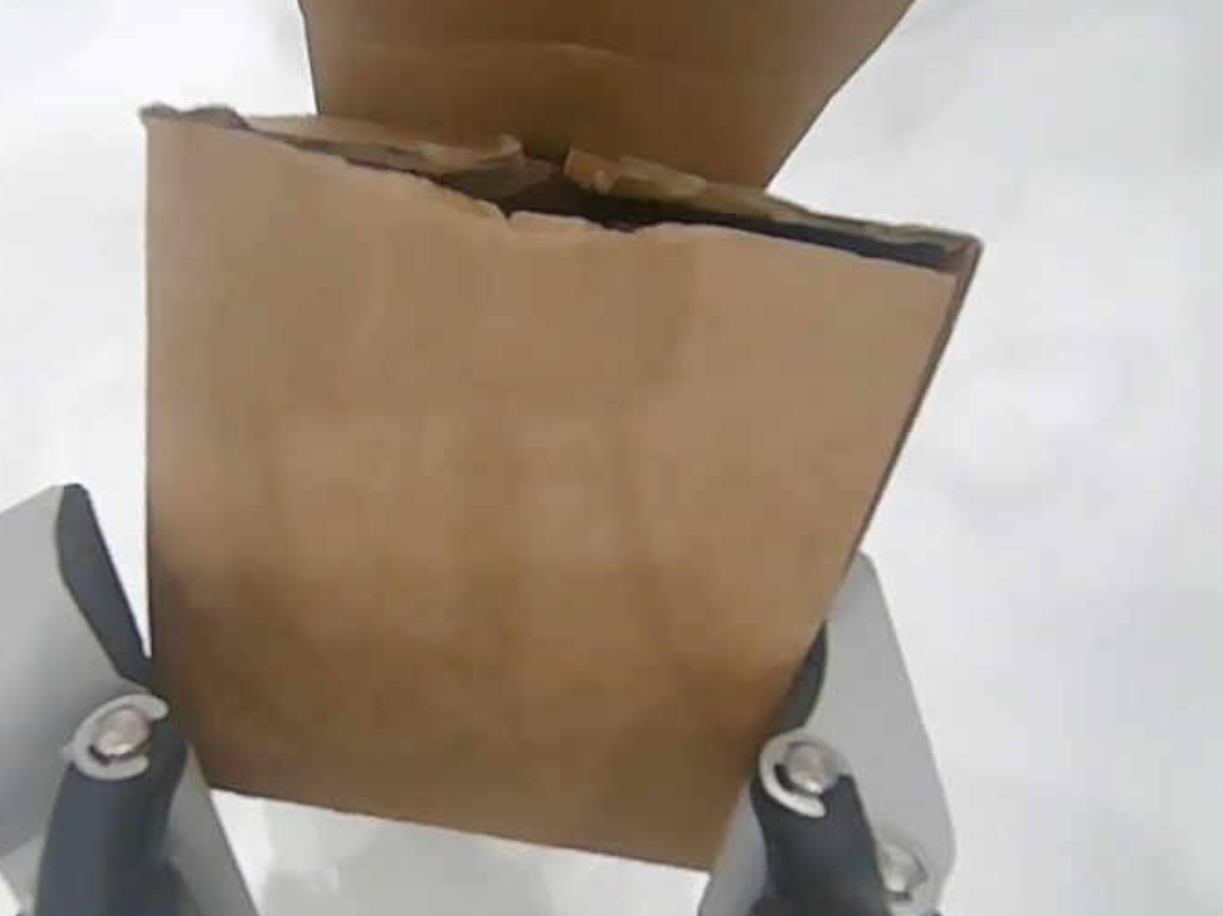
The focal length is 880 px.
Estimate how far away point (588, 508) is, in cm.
9.2
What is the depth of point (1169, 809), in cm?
18.1
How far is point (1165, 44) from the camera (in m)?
0.243
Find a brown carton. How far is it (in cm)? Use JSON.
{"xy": [526, 424], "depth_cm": 8.7}
